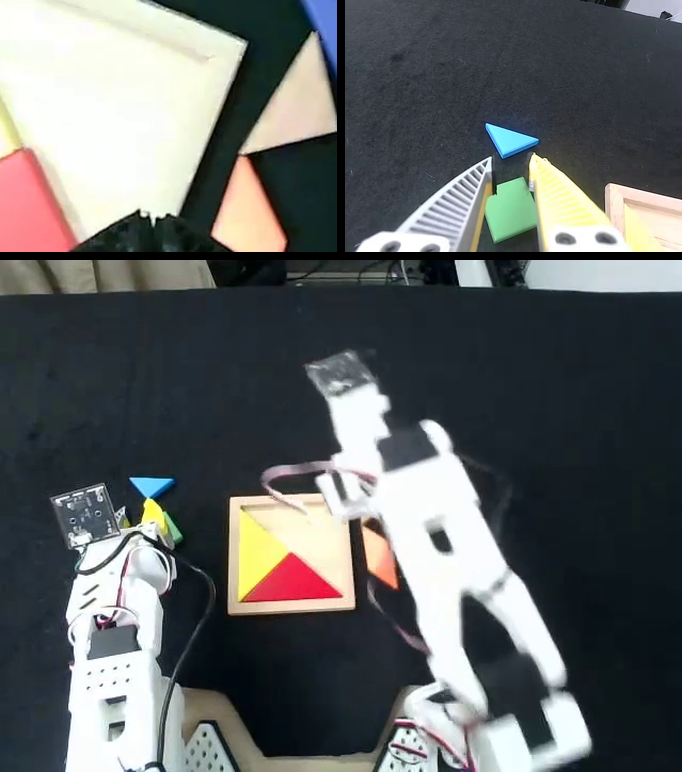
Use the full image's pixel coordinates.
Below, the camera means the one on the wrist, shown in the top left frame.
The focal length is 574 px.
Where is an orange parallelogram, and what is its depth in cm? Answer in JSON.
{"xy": [248, 219], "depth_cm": 20.8}
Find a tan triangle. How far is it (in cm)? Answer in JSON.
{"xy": [302, 106], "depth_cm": 20.0}
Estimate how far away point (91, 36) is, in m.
0.20
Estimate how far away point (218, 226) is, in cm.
20.9
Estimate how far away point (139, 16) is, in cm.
19.8
